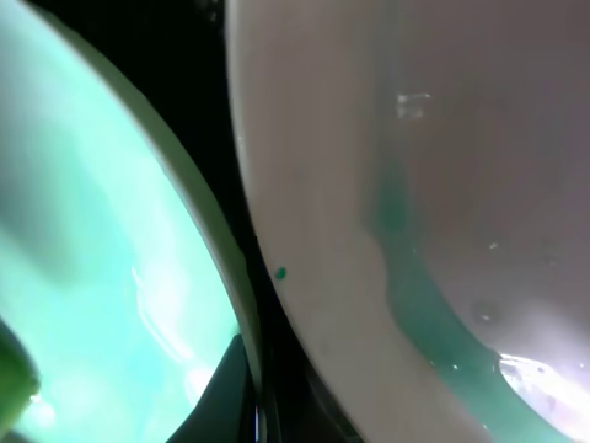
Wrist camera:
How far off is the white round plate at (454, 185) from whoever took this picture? about 7.3 centimetres
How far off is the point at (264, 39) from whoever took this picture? about 7.1 centimetres
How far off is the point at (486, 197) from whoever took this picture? about 7.2 centimetres
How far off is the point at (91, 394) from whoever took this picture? about 12.6 centimetres
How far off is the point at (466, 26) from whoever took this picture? about 6.4 centimetres
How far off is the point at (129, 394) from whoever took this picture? about 12.0 centimetres
